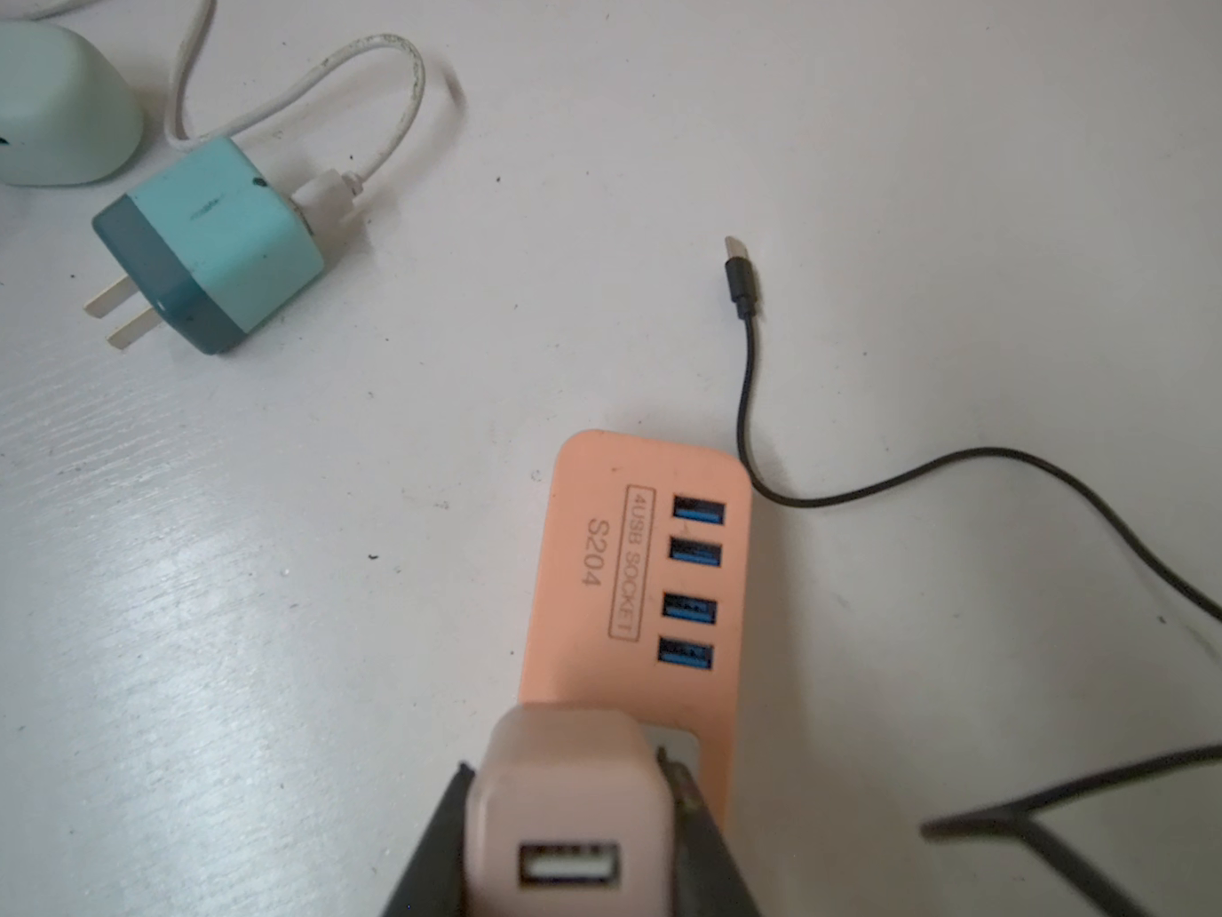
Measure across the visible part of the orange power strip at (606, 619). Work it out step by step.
Physical size: about 4.8 cm
Edges: (532, 611), (740, 636)
Size in the image = sqrt((740 - 532)^2 + (636 - 611)^2) = 209 px
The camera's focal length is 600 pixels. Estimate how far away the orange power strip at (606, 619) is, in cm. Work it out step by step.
Depth = focal length * physical size / size in the image = 600 * 4.8 / 209 = 13.8 cm
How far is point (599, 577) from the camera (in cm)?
14.0
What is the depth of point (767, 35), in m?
0.217
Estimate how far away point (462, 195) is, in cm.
19.9
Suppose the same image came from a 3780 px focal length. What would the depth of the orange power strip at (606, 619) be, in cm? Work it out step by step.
Depth = focal length * physical size / size in the image = 3780 * 4.8 / 209 = 86.8 cm
